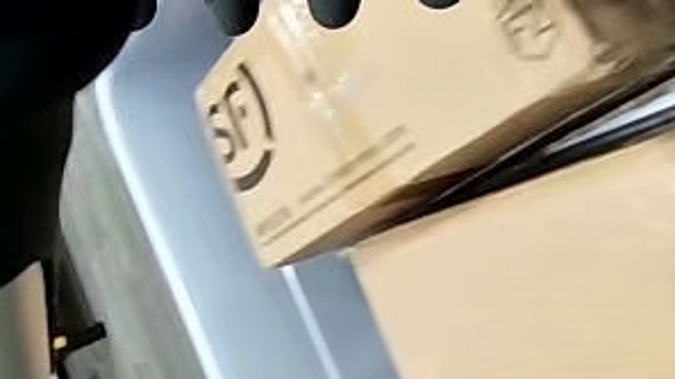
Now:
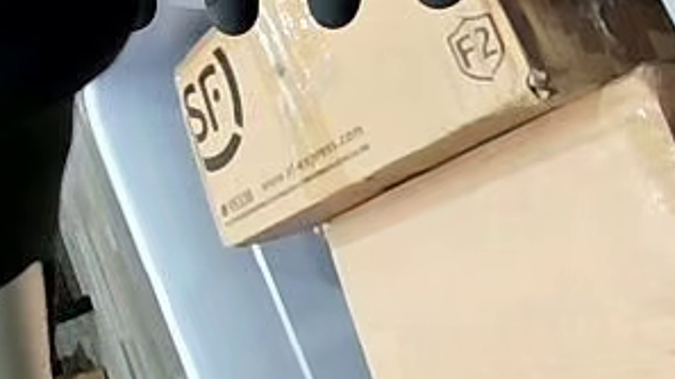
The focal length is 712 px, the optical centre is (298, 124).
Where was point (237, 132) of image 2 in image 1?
[268, 148]
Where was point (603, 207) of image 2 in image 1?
[674, 191]
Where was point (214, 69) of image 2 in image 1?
[239, 85]
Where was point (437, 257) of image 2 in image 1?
[491, 258]
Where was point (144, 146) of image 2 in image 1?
[172, 165]
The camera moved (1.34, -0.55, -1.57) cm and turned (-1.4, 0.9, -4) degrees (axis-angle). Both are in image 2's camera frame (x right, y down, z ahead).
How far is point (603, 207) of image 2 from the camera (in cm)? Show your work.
Same point in image 1: (674, 191)
Lens distortion: small
Without the rotation = (674, 191) rotated by (1.4, -0.9, 4) degrees = (654, 198)
Disparity in x = 654 - 603 = 51 px
Pixels from centre = 654 - 298 = 356 px
Depth = (focal length * move right - pixels from centre * move ahead) / disparity = (712 * 1.34 - 356 * (-1.57)) / 51 = (954.08 - (-558.92)) / 51 = 1513 / 51 = 29.7 cm
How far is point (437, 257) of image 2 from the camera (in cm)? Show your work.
Same point in image 1: (491, 258)
Lens distortion: small
Without the rotation = (491, 258) rotated by (1.4, -0.9, 4) degrees = (469, 252)
Disparity in x = 469 - 437 = 32 px
Pixels from centre = 469 - 298 = 171 px
Depth = (focal length * move right - pixels from centre * move ahead) / disparity = (712 * 1.34 - 171 * (-1.57)) / 32 = (954.08 - (-268.47)) / 32 = 1222.55 / 32 = 38.2 cm
